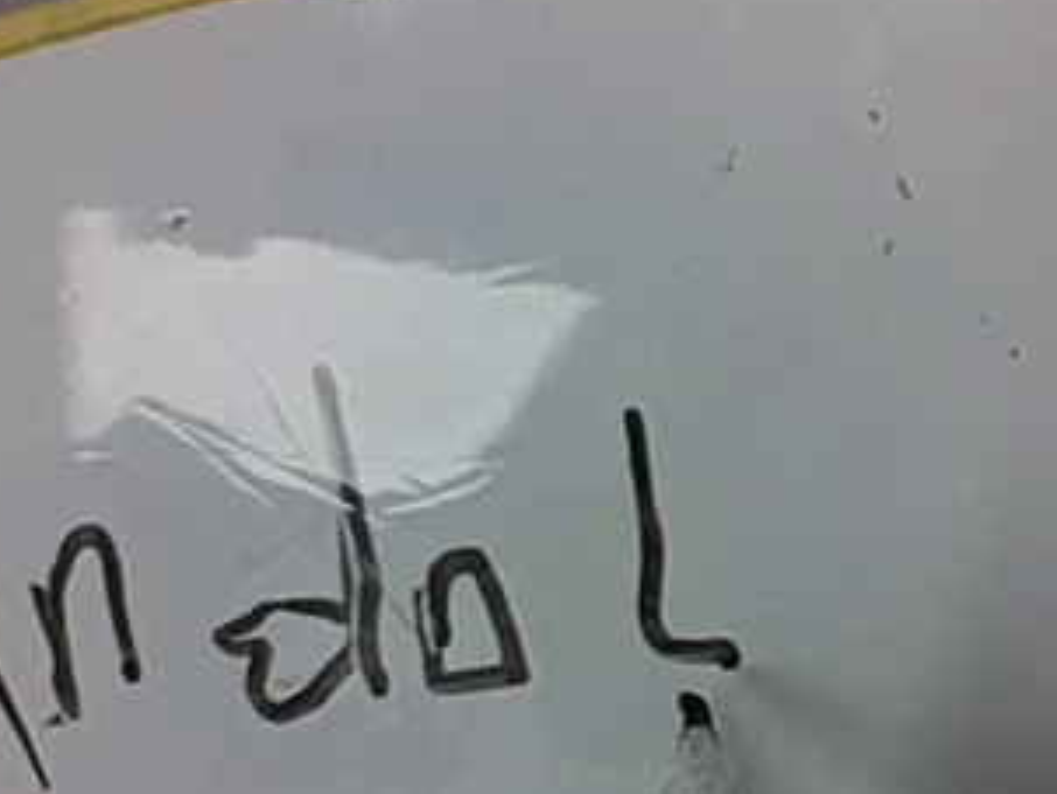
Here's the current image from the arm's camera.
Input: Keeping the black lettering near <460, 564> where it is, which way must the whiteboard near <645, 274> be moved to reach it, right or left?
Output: left
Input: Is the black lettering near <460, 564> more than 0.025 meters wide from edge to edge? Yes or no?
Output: no
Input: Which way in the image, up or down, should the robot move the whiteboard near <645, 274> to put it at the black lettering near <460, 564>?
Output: down
